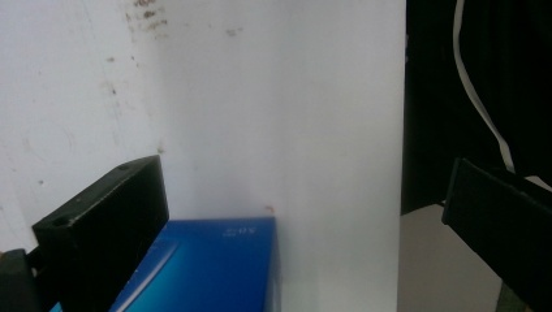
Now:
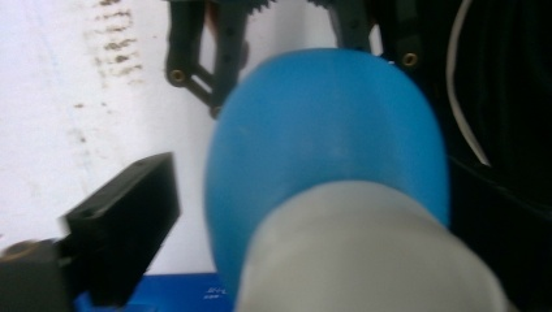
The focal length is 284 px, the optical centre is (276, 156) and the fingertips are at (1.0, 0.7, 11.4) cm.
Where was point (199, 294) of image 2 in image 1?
[219, 232]
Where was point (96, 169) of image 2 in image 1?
[126, 120]
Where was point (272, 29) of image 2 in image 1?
out of view
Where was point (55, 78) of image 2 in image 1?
[89, 34]
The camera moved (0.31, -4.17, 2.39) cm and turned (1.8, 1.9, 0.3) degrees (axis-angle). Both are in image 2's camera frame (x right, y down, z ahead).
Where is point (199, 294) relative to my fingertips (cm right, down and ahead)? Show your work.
In image 1: (219, 232)
Lens distortion: small
Corrected for the turn = (219, 232) rotated by (-1.8, -1.9, -0.3) degrees = (209, 243)
Parallax in y = 243 − 294 = -51 px
Pixels from centre = 243 − 156 = 87 px
Depth = (focal length × move down − pixels from centre × move ahead) ÷ parallax = (284 × (-4.17) − 87 × 2.39) ÷ (-51) = (-1184.28 − 207.93) ÷ (-51) = -1392.21 ÷ (-51) = 27.3 cm
Right of the camera = (x − centre x) × depth ÷ focal length = (199 − 276) × 27.3 ÷ 284 = -7.4 cm
Down from the camera = (y − centre y) × depth ÷ focal length = (294 − 156) × 27.3 ÷ 284 = 13.3 cm
Offset = (right, down, depth) − fingertips = (-7.4, 13.3, 27.3) − (1.0, 0.7, 11.4) = (-8.4, 12.6, 15.9) cm
If I closed now, would that point be between the fingertips? no
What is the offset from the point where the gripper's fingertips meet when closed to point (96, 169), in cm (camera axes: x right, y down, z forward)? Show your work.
In image 1: (126, 120)
Lens distortion: small
Corrected for the turn = (126, 120) rotated by (-1.8, -1.9, -0.3) degrees = (114, 129)
Parallax in y = 129 − 169 = -40 px
Pixels from centre = 129 − 156 = -27 px
Depth = (focal length × move down − pixels from centre × move ahead) ÷ parallax = (284 × (-4.17) − (-27) × 2.39) ÷ (-40) = (-1184.28 − (-64.53)) ÷ (-40) = -1119.75 ÷ (-40) = 28.0 cm
Right of the camera ≈ -17.9 cm
Down from the camera ≈ 1.3 cm
Offset = (right, down, depth) − fingertips = (-17.9, 1.3, 28.0) − (1.0, 0.7, 11.4) = (-18.9, 0.6, 16.6) cm
If I closed now, would that point be between the fingertips? no
